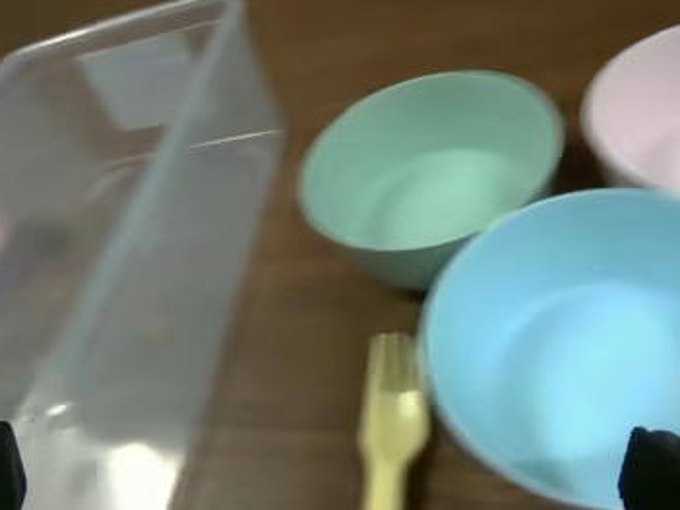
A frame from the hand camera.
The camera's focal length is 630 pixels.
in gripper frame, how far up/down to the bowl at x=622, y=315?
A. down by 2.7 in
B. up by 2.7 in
A
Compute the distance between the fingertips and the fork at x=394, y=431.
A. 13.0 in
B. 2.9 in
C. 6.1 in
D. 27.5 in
C
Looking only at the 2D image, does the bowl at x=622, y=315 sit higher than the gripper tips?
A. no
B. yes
B
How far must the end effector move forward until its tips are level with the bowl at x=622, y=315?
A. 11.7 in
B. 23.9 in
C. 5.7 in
C
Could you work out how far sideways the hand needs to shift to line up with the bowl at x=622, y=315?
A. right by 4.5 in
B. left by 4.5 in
A
